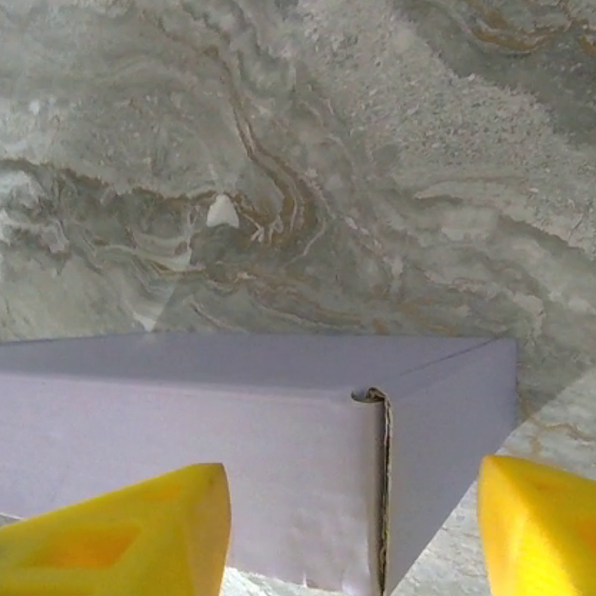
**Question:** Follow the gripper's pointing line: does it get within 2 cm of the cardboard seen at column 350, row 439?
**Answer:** yes

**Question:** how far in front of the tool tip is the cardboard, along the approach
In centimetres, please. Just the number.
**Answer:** 1.9

